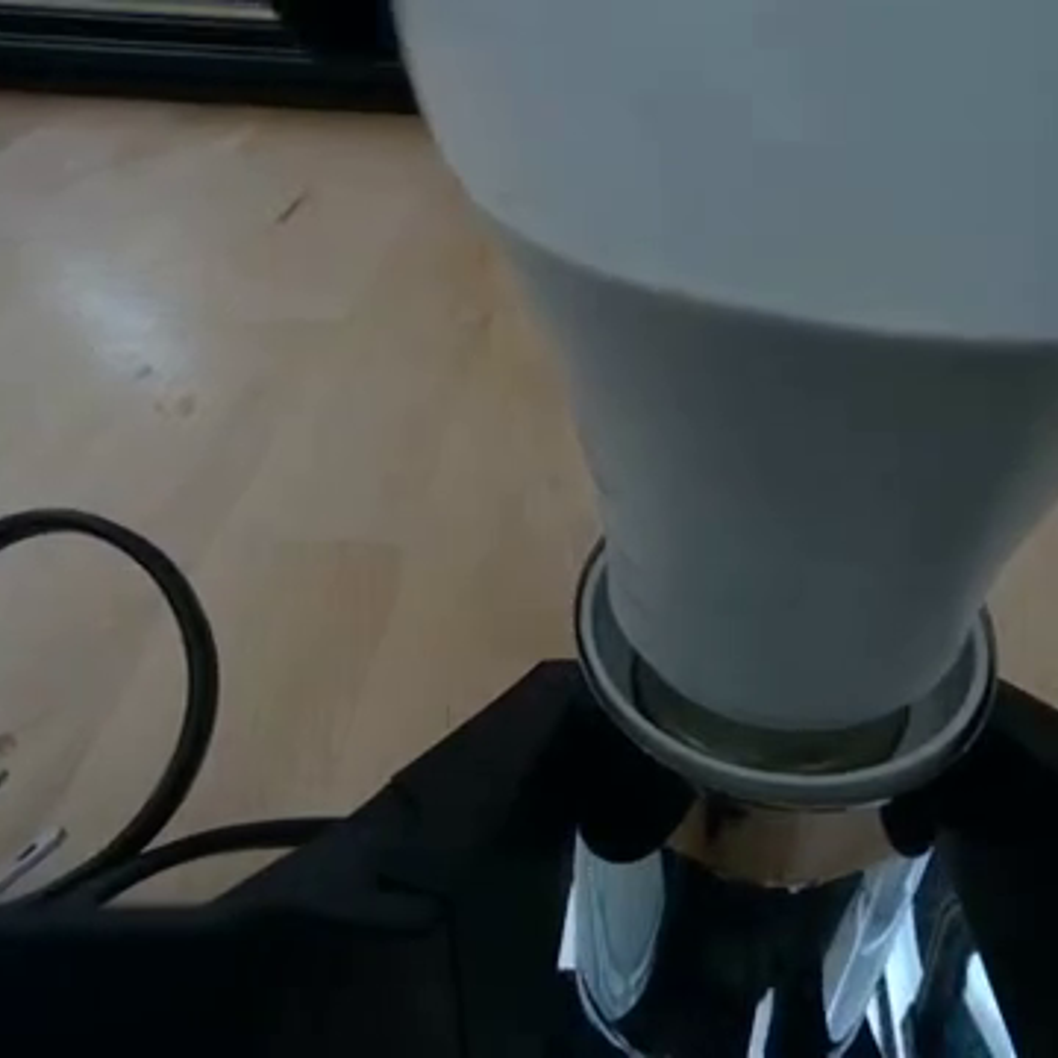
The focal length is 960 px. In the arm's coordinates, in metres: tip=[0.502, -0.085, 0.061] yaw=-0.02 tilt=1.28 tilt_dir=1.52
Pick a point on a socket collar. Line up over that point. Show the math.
Socket collar: pixel (800, 786)
Spot straight below the gripper: (704, 948)
Error right in the image ≈ -0.001 m
Error up in the image ≈ -0.026 m (measured in the arm's xy plane; from this camera angle, the point appears above the landing spot)
Image right, in the arm's axes = (cos(yaw), sin(yaw)) = (cos(-0.02), sin(-0.02)) = (1.000, -0.020)
Image up, in the arm's axes = (-sin(yaw), cos(yaw)) = (0.020, 1.000)
Move = error right · image right + error up · image up = -0.001 · (1.000, -0.020) + (-0.026) · (0.020, 1.000) = (-0.002, -0.026) m
New position = tip + move = (0.502, -0.085) + (-0.002, -0.026) = (0.500, -0.111) m
Length of the move = √((-0.002)² + (-0.026)²) = 0.026 m
Already lined up (within 0.02 m)? 0.026 ≥ 0.02, so no
